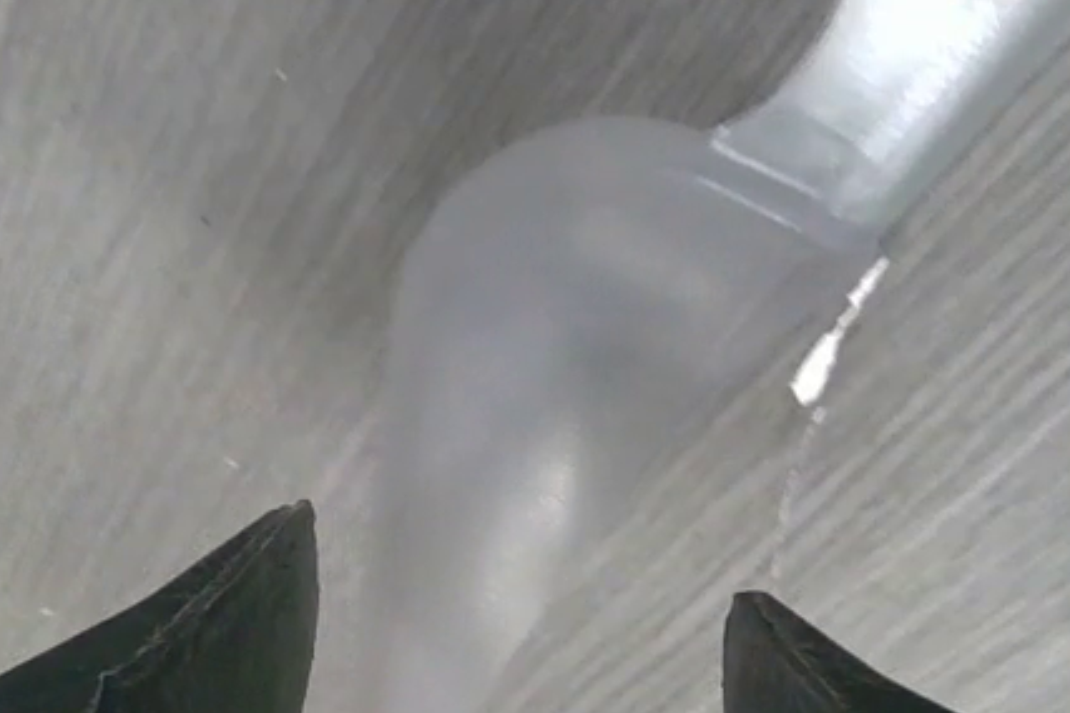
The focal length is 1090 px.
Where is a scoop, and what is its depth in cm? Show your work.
Location: (631, 259)
Opposite edges: (522, 141), (773, 358)
Size in the image = √((773 - 522)² + (358 - 141)²) = 332 px
Actual size ≈ 5.2 cm
Distance from the camera = focal length · actual size / size in the image = 1090 · 5.2 / 332 = 17.1 cm
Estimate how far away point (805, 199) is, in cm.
16.0
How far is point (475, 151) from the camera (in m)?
0.167
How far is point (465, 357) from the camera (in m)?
0.185
